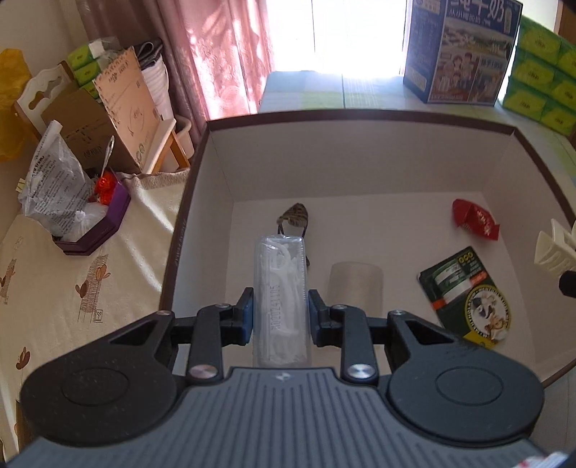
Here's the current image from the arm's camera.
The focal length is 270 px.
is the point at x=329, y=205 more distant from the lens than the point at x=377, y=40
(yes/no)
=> No.
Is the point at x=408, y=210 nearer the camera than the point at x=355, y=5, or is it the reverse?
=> point at x=408, y=210
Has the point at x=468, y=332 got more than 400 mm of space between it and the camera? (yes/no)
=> No.
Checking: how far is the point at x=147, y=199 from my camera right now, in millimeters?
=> 716
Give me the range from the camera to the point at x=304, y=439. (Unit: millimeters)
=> 39
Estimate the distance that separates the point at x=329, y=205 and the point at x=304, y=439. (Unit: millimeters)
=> 270
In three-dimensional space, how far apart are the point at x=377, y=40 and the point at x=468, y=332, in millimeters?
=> 1605
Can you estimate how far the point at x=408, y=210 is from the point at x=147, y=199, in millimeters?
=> 700
